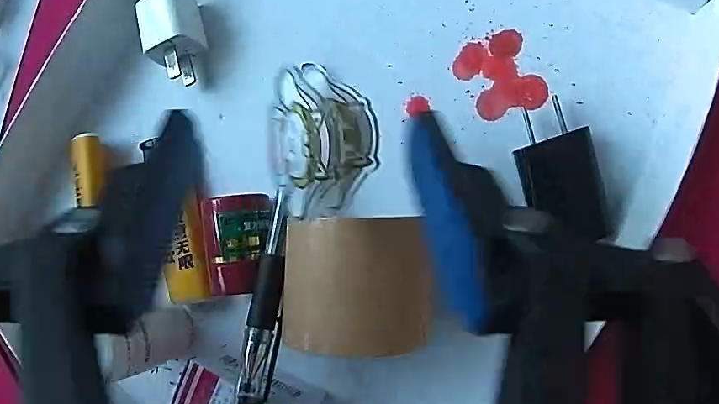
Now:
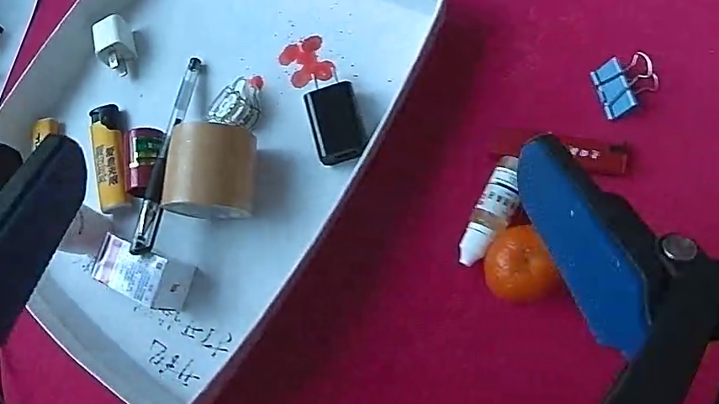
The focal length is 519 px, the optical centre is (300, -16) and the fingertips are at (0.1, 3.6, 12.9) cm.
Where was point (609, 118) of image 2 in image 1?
out of view
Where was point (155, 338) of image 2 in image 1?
out of view
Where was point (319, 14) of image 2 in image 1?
out of view
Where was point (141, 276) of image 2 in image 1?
out of view
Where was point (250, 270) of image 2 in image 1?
out of view
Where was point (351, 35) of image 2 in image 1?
[569, 32]
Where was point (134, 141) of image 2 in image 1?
[218, 219]
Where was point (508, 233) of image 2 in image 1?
out of view
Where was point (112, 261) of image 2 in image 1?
[202, 402]
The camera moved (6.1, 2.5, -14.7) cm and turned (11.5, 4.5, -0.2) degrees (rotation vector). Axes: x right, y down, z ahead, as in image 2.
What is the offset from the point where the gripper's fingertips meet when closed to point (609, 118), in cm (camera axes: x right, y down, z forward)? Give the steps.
In image 1: out of view, so can't triangulate
Depth ≈ 24.9 cm
Right of the camera ≈ 17.5 cm
Down from the camera ≈ 7.6 cm
From the fingertips = (right, down, depth) - fingertips = (17.5, 7.6, 24.9) - (0.1, 3.6, 12.9) = (17.4, 4.0, 12.0) cm
Is that point where the fingertips would close? no
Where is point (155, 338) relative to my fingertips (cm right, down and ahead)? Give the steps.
In image 1: out of view, so can't triangulate
Depth ≈ 25.1 cm
Right of the camera ≈ -8.8 cm
Down from the camera ≈ 21.4 cm
From the fingertips = (right, down, depth) - fingertips = (-8.8, 21.4, 25.1) - (0.1, 3.6, 12.9) = (-8.9, 17.8, 12.2) cm
Is that point where the fingertips would close? no
